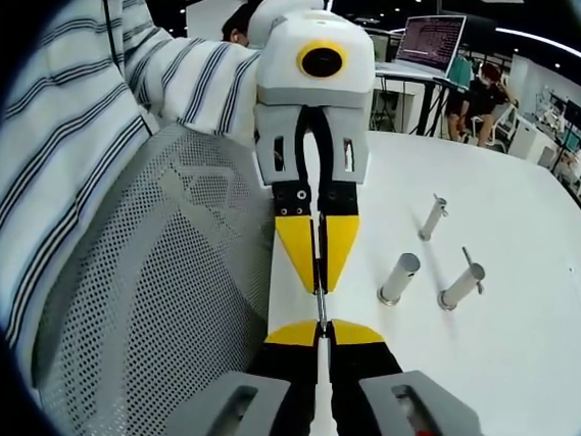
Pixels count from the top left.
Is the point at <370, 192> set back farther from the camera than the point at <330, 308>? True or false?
True.
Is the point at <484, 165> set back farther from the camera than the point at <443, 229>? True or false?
True.
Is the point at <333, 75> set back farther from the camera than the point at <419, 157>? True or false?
False.
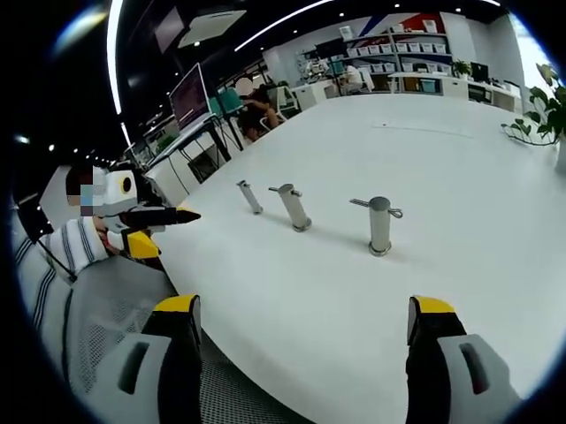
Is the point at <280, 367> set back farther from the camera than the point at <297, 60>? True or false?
False.
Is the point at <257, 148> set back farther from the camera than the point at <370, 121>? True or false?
True.
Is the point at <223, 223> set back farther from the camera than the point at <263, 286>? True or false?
True.
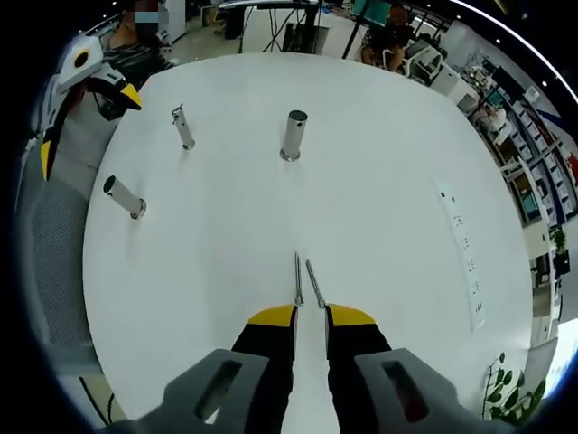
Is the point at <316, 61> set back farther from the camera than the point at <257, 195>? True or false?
True.
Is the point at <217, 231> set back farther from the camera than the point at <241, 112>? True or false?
False.
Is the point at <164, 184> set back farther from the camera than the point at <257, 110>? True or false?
False.
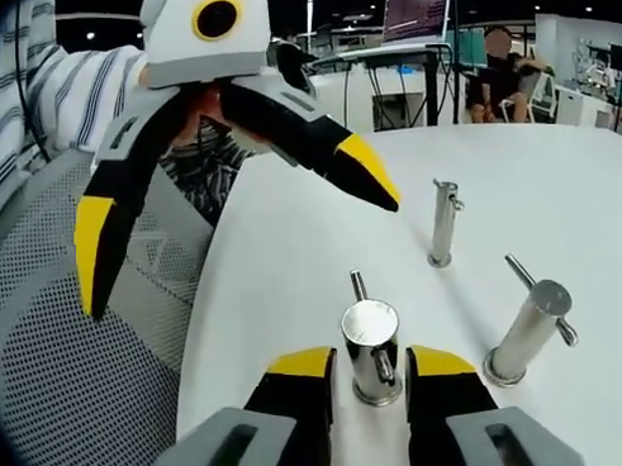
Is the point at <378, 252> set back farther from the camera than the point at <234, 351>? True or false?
True.
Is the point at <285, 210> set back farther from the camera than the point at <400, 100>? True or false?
False.
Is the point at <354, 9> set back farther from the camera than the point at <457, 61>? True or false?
True.
